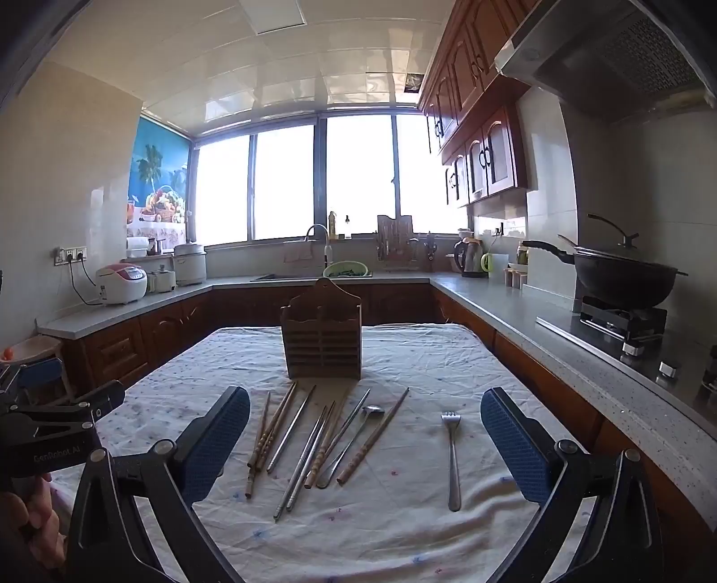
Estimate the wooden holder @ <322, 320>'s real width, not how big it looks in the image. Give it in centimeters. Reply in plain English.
The physical width of the wooden holder @ <322, 320> comes out to 14.6 cm.
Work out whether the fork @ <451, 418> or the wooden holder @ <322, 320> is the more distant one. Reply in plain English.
Out of the fork @ <451, 418> and the wooden holder @ <322, 320>, the one further from the camera is the wooden holder.
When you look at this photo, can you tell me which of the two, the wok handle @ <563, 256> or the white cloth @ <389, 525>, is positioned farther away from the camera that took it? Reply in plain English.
Measured from the camera, the farther of the wok handle @ <563, 256> and the white cloth @ <389, 525> is the wok handle.
